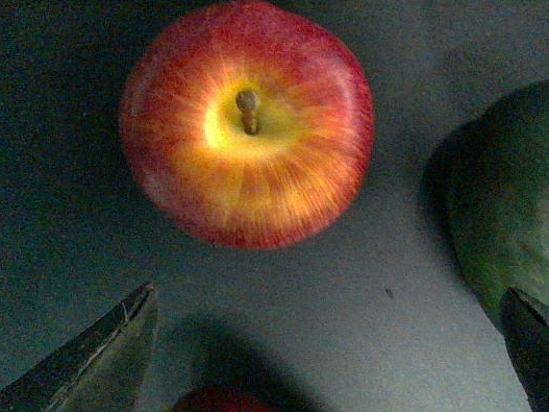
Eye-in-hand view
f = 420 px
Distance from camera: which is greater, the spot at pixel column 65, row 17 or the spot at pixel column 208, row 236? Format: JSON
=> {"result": "spot at pixel column 65, row 17"}
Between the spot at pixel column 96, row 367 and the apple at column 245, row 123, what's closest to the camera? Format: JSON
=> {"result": "spot at pixel column 96, row 367"}
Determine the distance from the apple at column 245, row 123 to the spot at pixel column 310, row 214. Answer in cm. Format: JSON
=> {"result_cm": 3.3}
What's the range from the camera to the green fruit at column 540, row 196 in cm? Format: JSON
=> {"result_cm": 12.6}
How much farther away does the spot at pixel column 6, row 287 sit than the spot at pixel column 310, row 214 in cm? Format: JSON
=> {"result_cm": 6.8}
